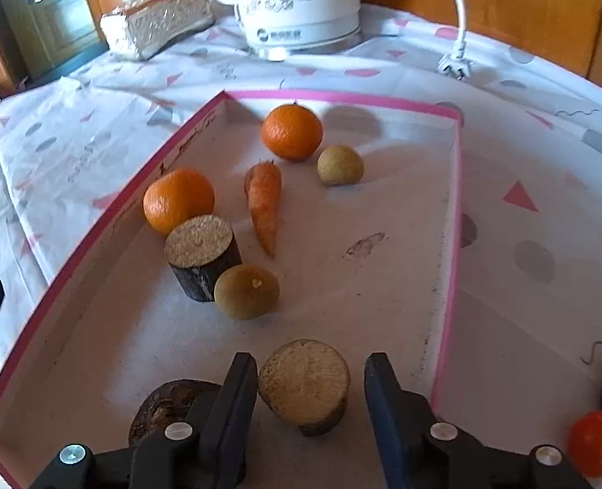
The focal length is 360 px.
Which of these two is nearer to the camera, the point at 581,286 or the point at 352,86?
the point at 581,286

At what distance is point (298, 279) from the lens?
7.11 inches

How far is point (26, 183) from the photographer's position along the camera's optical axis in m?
0.302

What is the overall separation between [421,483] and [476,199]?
0.621ft

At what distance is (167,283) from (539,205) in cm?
23.9

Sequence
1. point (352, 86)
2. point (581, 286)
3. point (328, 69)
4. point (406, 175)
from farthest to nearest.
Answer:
point (328, 69)
point (352, 86)
point (406, 175)
point (581, 286)

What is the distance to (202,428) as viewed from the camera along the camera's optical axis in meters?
0.076

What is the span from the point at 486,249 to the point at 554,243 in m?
0.053

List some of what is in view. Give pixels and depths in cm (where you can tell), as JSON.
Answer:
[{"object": "loose plug", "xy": [456, 65], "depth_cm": 29.5}, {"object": "pink-rimmed cardboard tray", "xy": [446, 232]}, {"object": "stubby brown cork-topped cylinder", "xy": [305, 386], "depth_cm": 11.6}, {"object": "small red fruit", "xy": [595, 442], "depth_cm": 9.5}]

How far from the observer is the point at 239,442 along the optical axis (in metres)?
0.081

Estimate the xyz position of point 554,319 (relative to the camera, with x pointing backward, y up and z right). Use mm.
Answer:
(-153, -37, 133)

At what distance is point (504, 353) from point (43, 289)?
0.277 metres

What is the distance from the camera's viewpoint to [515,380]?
0.447ft

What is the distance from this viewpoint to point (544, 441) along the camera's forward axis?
0.116 metres

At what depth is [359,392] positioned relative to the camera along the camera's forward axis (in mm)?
140

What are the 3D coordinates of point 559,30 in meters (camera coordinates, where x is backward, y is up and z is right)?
(-0.273, 0.246, 0.285)

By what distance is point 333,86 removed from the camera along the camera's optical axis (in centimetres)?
28.8

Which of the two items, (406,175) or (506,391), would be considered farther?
(406,175)
